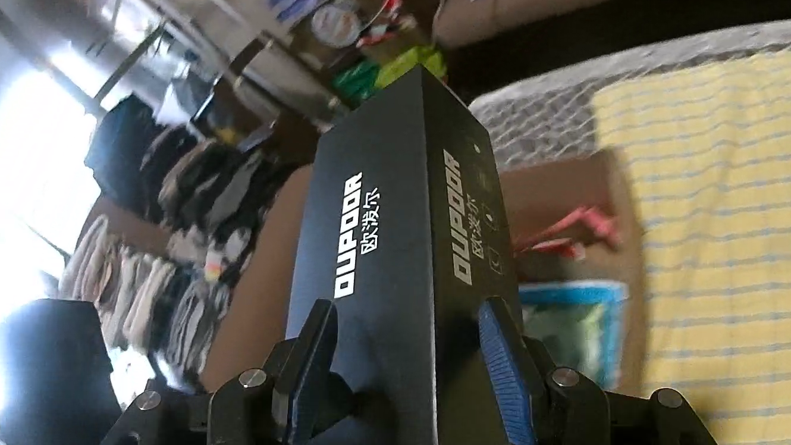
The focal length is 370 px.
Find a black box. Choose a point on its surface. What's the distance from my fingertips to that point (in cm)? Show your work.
Where the fingertips would meet: pixel (408, 316), depth ≈ 12.9 cm
Black box: pixel (405, 182), depth ≈ 14.5 cm
Forward = object depth − fingertip depth = 14.5 − 12.9 = 1.6 cm
Right of the fingertips ≈ -0.1 cm
Down from the fingertips ≈ -4.9 cm
Distance = √(forward² + right² + down²) = √(1.6² + (-0.1)² + (-4.9)²) = 5.2 cm
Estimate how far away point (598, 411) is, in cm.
6.3
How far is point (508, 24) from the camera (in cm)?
94.8
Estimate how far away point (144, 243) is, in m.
1.032
